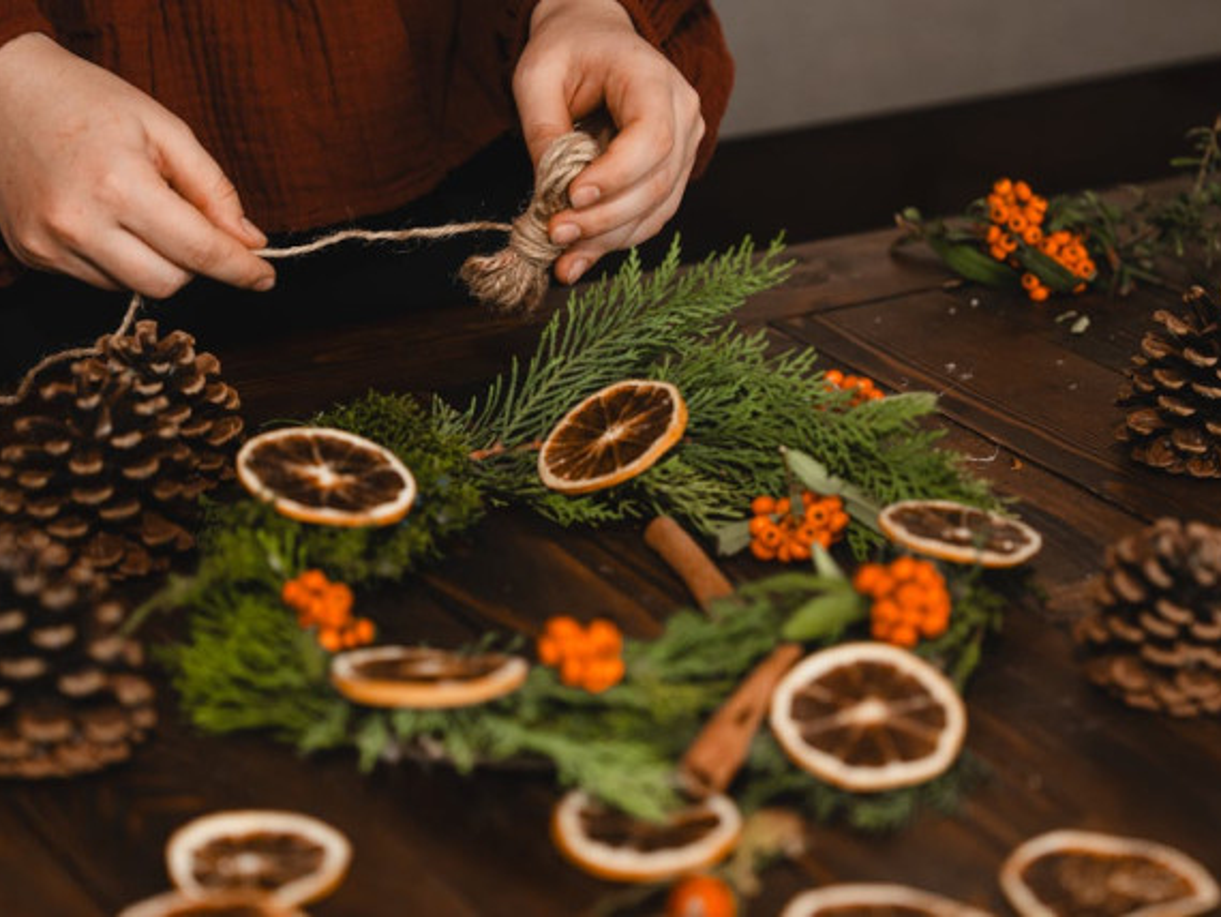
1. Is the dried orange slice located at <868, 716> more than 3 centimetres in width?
yep
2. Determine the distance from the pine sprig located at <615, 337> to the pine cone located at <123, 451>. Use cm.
~20.9 centimetres
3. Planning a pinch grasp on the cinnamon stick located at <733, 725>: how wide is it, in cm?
Somewhere near 1.4 centimetres.
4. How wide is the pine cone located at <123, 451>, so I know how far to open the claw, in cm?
Looks like 8.0 centimetres.
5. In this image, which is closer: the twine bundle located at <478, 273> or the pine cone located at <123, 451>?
That would be the pine cone.
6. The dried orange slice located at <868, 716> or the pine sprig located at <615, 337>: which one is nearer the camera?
Should be the dried orange slice.
